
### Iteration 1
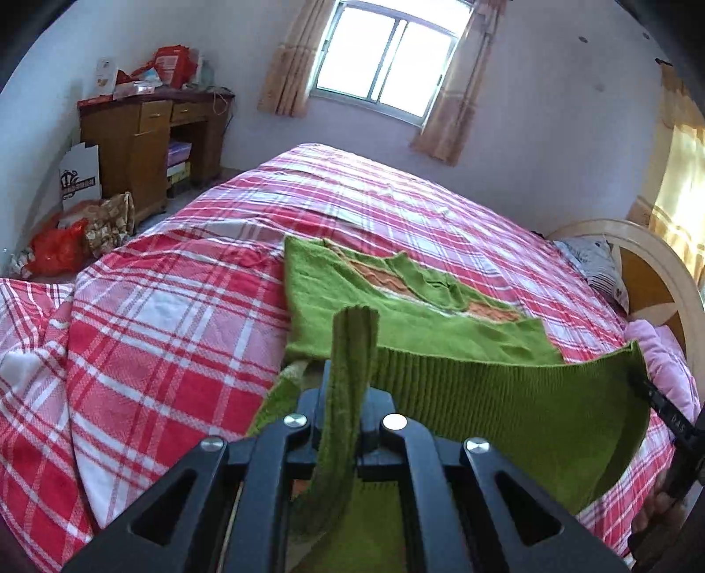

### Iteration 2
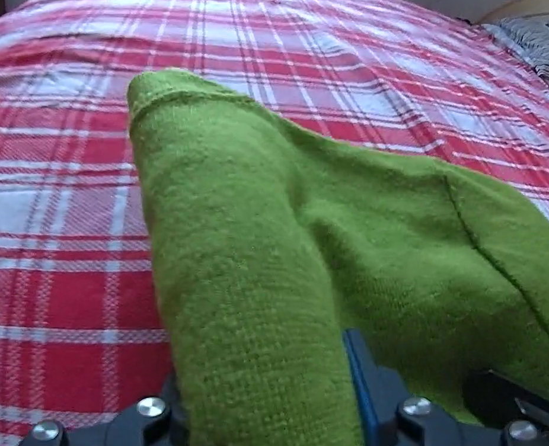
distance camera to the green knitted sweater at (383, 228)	15.6 centimetres
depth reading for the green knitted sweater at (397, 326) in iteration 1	26.9 centimetres
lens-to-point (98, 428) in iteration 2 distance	7.1 centimetres
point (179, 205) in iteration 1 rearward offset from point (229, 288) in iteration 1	124.7 centimetres
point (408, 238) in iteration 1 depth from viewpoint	51.0 centimetres
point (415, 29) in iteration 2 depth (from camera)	79.6 centimetres
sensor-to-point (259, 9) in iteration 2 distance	57.4 centimetres
